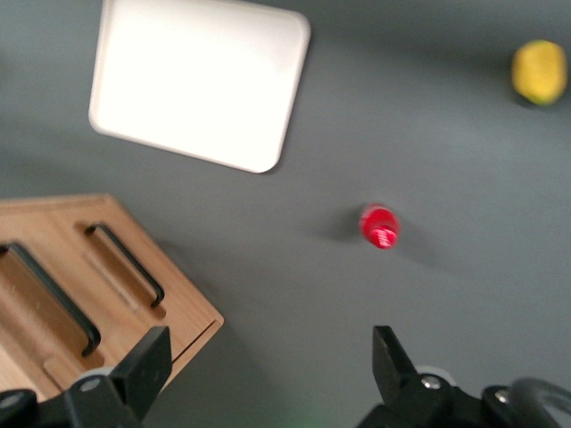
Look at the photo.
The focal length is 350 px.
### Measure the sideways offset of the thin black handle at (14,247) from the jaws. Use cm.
Approximately 33.4 centimeters left.

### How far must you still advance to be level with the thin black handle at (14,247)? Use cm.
Roughly 26.6 centimeters.

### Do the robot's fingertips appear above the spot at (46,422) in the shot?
Yes.

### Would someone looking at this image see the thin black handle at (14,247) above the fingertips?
Yes.

